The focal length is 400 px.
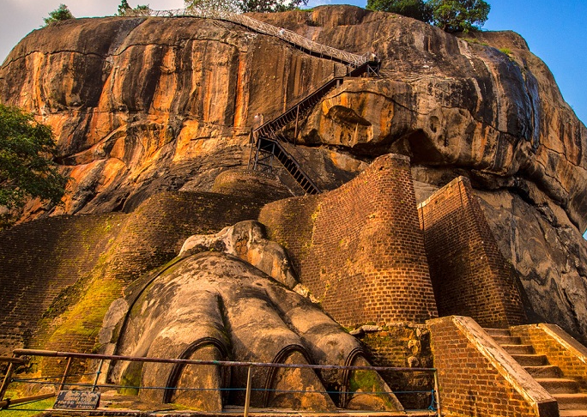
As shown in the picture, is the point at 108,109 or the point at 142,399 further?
the point at 108,109

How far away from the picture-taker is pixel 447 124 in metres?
23.3

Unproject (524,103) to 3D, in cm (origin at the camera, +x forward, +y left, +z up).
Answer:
(2452, -1459, 662)

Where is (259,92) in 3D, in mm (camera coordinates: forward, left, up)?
(25972, 2169, 7547)

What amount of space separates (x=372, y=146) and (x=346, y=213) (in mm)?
13665

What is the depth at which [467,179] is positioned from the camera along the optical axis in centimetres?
1147

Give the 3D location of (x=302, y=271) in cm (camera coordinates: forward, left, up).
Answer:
(1156, -27, -183)

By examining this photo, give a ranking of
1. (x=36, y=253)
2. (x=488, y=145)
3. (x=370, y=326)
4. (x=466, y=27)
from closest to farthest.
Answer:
(x=370, y=326) → (x=36, y=253) → (x=488, y=145) → (x=466, y=27)

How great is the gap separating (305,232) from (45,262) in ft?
29.6

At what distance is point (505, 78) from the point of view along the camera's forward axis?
24580mm

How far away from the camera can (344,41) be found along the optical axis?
29033 mm

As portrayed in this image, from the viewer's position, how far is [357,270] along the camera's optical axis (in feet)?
31.2

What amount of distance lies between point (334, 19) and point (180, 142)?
15.9 m

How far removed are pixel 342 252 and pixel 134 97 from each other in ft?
71.9

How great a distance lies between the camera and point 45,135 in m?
21.5

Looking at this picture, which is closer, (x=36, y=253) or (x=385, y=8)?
(x=36, y=253)

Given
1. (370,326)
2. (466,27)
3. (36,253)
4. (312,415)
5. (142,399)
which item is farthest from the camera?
(466,27)

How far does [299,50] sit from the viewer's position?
27535 millimetres

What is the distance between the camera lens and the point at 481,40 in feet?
105

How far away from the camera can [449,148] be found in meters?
23.5

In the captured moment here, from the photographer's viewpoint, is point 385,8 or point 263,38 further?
point 385,8

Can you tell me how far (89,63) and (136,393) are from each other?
26.8m

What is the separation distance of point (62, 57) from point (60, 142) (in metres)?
5.92
